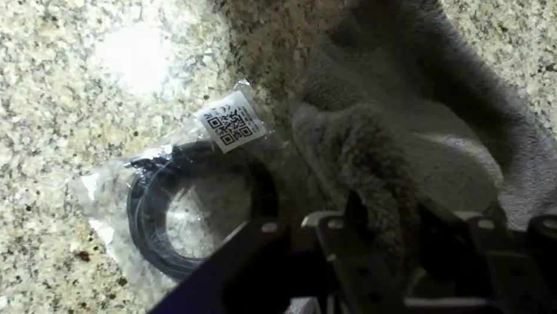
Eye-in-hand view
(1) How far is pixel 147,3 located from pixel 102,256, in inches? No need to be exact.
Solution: Straight line: 10 in.
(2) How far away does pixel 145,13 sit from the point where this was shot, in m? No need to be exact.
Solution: I'd estimate 0.45 m.
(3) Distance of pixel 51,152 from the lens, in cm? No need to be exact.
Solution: The camera is 42 cm from pixel 51,152.
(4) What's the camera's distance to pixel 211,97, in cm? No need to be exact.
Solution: The depth is 43 cm.
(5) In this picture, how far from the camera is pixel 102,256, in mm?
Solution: Around 401 mm.
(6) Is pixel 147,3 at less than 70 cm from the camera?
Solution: yes
